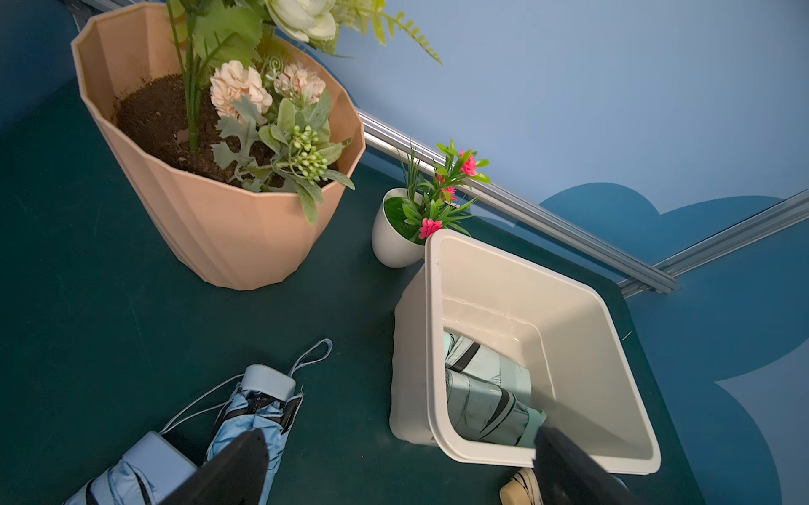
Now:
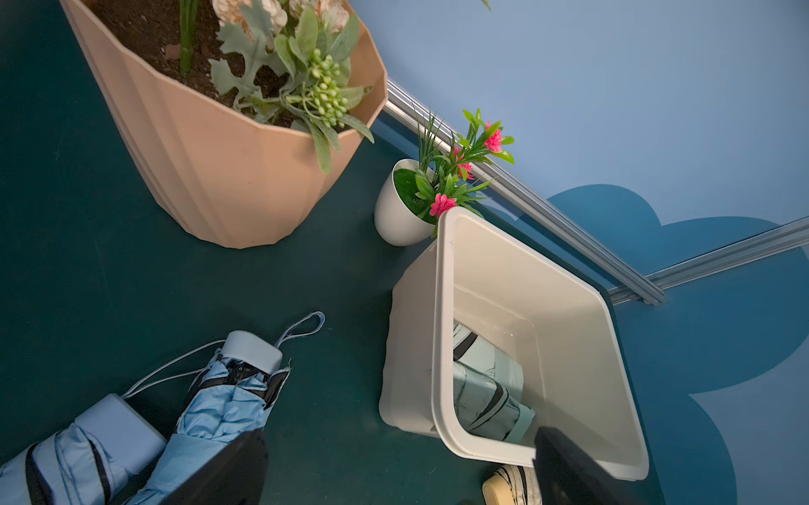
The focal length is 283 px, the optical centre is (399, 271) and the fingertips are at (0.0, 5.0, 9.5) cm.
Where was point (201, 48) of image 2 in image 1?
[206, 127]
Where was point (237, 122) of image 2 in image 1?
[236, 194]
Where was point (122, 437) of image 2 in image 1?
[162, 468]
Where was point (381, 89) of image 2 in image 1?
[359, 139]
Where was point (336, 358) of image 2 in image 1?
[346, 380]
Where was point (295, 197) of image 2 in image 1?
[292, 242]
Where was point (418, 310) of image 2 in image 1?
[415, 328]
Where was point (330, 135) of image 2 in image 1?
[314, 191]
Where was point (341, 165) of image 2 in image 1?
[330, 210]
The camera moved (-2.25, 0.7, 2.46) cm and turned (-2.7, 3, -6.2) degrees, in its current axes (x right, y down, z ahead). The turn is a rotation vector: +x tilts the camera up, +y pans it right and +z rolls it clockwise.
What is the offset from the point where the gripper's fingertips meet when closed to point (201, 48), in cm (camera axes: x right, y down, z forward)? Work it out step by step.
Same point in image 1: (206, 127)
Lens distortion: small, but non-square pixels can throw off triangulation
Depth ≈ 19.5 cm
Right of the camera ≈ -13.6 cm
Down from the camera ≈ -14.4 cm
From the fingertips = (right, down, depth) - fingertips = (-13.6, -14.4, 19.5) - (0.0, 5.0, 9.5) = (-13.6, -19.4, 10.0) cm
Would closing now pinch that exact spot? no
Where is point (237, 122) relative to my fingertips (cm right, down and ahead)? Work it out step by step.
Same point in image 1: (236, 194)
Lens distortion: small, but non-square pixels can throw off triangulation
Depth ≈ 14.7 cm
Right of the camera ≈ -8.4 cm
Down from the camera ≈ -7.3 cm
From the fingertips = (right, down, depth) - fingertips = (-8.4, -7.3, 14.7) - (0.0, 5.0, 9.5) = (-8.4, -12.3, 5.2) cm
Would closing now pinch that exact spot? no
